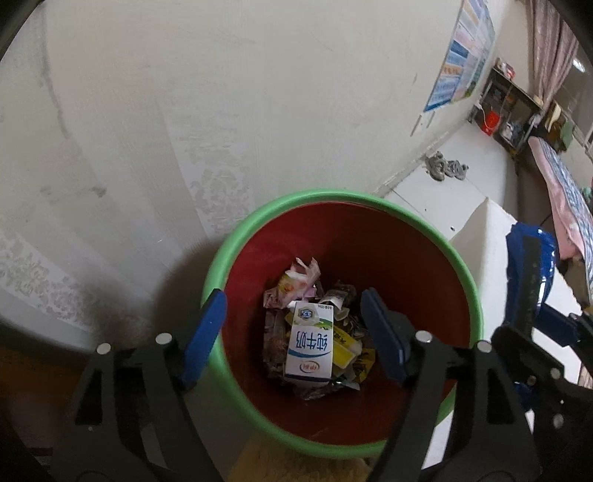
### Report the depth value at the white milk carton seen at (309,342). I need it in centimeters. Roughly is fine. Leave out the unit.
24

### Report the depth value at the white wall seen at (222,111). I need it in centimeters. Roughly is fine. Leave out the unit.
18

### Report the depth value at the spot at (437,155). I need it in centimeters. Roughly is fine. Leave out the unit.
101

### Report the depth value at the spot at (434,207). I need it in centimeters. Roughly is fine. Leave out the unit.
90

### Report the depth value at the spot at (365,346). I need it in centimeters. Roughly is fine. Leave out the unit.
30

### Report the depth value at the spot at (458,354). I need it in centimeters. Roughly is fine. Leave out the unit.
6

